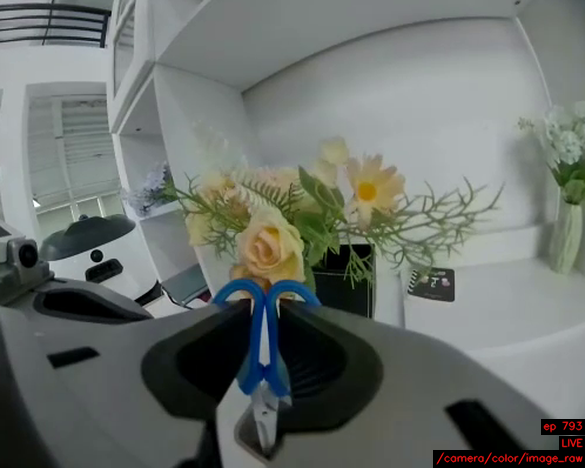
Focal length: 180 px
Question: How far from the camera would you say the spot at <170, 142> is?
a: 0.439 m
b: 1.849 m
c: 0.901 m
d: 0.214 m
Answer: d

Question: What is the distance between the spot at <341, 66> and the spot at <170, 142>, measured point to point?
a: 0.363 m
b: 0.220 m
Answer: a

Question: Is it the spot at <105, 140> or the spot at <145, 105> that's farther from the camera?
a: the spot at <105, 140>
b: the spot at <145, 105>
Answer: a

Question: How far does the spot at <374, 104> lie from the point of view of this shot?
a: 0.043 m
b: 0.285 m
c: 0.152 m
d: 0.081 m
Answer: b

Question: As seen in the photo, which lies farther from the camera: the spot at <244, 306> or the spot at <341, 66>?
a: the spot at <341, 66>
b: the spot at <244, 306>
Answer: a

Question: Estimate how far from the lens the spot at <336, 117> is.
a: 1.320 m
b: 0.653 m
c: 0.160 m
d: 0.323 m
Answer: d

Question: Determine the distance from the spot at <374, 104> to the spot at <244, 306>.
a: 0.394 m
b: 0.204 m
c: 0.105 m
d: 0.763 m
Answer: a

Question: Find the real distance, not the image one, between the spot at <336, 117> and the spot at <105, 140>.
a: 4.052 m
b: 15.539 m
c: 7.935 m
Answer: a

